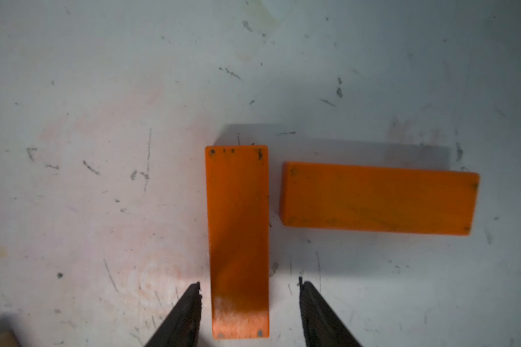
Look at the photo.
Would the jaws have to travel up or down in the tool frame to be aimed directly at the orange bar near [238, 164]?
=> up
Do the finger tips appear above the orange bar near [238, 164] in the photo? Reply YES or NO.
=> NO
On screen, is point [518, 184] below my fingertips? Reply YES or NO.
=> NO
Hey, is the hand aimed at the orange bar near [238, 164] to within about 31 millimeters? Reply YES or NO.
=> NO
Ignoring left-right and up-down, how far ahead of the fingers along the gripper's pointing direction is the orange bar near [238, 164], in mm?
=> 16 millimeters
